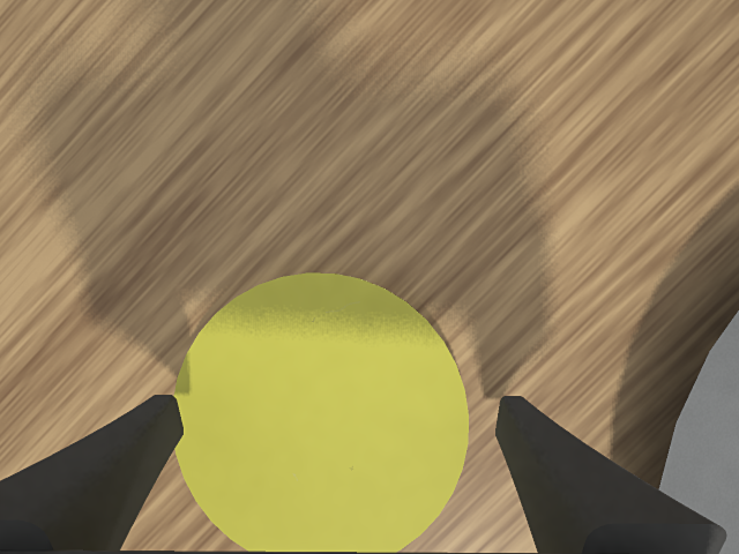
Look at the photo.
What vertical jog, in the gripper frame, puts the fingertips in line with the coaster at [321, 418]? Answer: Approximately 0.3 inches down.
I need the approach-axis distance from the fingertips to the coaster at [321, 418]. Answer: Estimated 0.3 inches.
As the gripper's camera sees it, which way, up or down, to aim at the surface at [689, 212]? Answer: That's a move up.
Under 8 inches from my fingertips to the surface at [405, 129]? Answer: Yes
In which direction and by how much should the end effector translate sideways to align with the surface at [689, 212]? Answer: Roughly 4.4 inches to the right for the surface at [689, 212].
